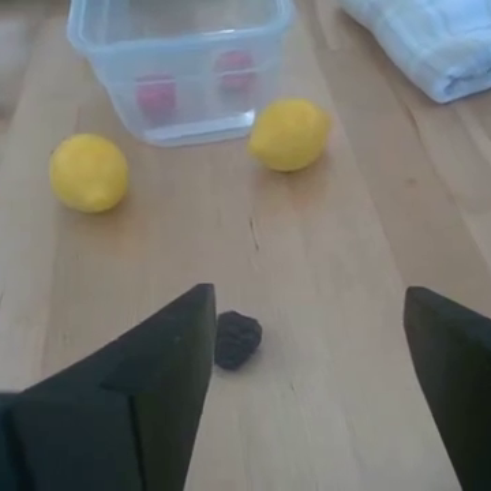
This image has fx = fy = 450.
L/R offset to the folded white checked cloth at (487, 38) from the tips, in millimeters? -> Right: 138 millimeters.
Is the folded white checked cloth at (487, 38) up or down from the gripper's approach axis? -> Up.
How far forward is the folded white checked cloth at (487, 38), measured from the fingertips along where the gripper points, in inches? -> Approximately 9 inches.
